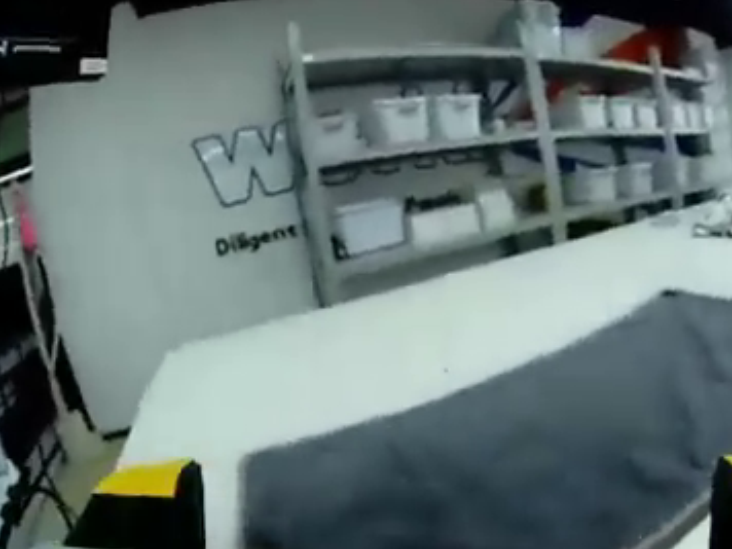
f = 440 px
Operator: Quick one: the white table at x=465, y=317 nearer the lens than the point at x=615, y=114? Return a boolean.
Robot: true
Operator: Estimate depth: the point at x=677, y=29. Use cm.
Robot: 388.8cm
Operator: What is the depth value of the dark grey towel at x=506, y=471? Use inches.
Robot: 13.2in
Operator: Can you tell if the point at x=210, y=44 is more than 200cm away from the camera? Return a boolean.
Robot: true
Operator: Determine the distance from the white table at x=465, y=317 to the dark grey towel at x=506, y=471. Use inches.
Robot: 19.6in
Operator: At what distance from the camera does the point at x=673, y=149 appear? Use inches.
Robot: 134.8in
